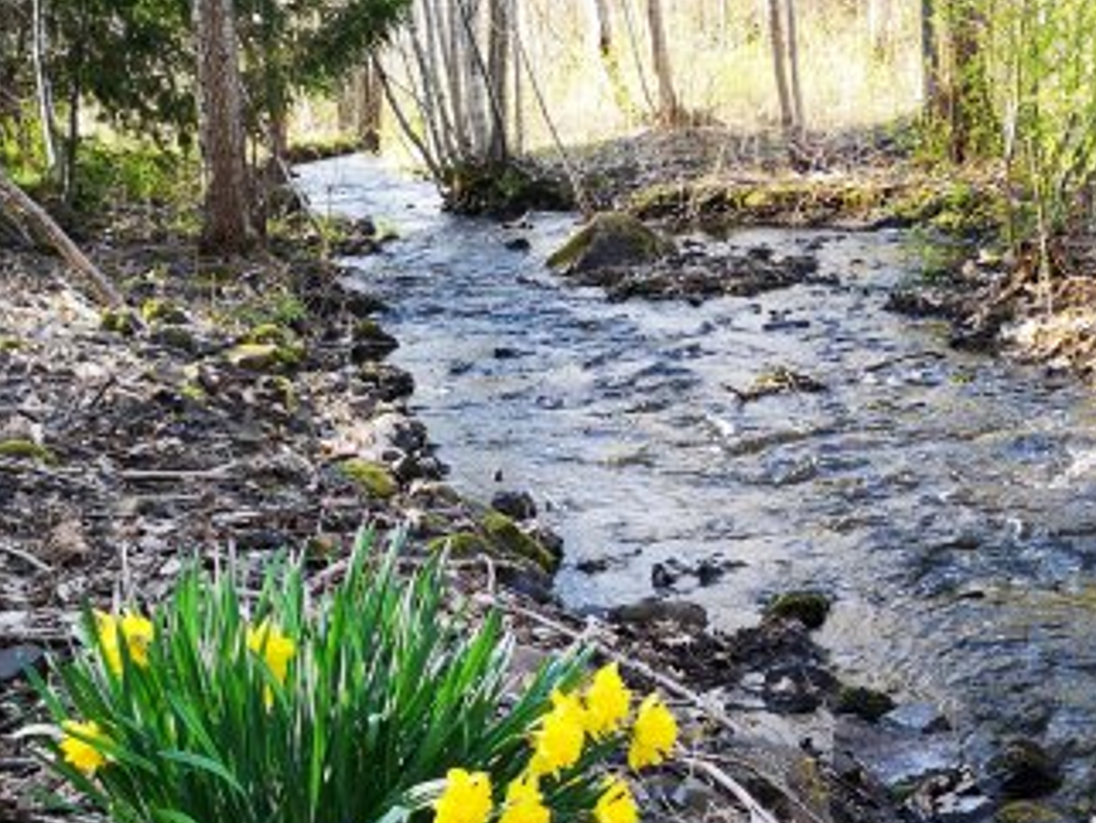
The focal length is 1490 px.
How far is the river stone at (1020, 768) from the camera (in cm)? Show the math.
Opposite edges: (988, 768), (1061, 768)
Physical span: about 17.0 cm
Span in pixels = 1061 - 988 = 73 px
Distance = focal length * physical span / span in pixels = 1490 * 17.0 / 73 = 347.0 cm
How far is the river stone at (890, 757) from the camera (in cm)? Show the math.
Opposite edges: (833, 752), (963, 760)
Physical span: about 31.2 cm
Span in pixels = sqrt((963 - 833)^2 + (760 - 752)^2) = 130 px
Distance = focal length * physical span / span in pixels = 1490 * 31.2 / 130 = 357.6 cm
